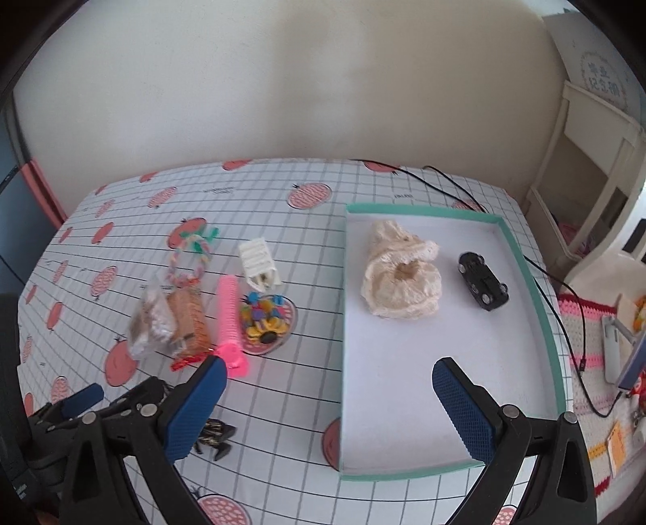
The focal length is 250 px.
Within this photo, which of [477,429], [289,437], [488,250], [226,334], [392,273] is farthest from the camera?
[488,250]

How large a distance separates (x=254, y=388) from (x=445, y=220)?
30.8 centimetres

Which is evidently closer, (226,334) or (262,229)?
(226,334)

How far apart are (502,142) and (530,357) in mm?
423

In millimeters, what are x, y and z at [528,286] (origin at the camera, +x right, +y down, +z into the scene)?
(246, 2, 231)

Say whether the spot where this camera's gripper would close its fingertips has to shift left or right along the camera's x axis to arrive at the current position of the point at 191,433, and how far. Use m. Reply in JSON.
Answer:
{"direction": "left", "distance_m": 0.049}

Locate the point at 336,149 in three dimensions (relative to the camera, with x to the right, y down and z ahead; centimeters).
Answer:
(1.9, -28.8, 47.4)

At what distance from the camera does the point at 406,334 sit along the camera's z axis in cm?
22.9

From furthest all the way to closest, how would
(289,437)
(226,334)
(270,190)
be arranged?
(270,190)
(226,334)
(289,437)

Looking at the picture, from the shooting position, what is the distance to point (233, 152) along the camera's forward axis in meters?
0.51

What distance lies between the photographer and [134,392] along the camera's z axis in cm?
11.5

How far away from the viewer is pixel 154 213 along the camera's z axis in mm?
380

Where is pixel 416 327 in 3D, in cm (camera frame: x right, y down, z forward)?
(8.8, 4.2, 23.2)

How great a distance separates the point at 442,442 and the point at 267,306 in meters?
0.20

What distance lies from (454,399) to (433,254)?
17.9 cm

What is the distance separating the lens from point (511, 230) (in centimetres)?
31.0

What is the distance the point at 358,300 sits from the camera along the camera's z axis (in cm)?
25.3

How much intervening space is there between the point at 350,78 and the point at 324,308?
16.34 inches

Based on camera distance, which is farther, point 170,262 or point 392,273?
point 170,262

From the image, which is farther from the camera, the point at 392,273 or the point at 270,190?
the point at 270,190

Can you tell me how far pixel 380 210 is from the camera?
303 mm

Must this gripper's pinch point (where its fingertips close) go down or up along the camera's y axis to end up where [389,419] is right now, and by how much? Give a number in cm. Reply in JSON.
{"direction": "down", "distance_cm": 7.9}

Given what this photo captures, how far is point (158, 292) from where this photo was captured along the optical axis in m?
0.22

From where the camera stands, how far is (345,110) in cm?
39.8

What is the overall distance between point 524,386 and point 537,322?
76 millimetres

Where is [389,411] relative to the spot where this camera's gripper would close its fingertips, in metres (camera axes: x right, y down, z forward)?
(0.053, 0.073, 0.061)

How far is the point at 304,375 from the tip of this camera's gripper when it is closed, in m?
0.10
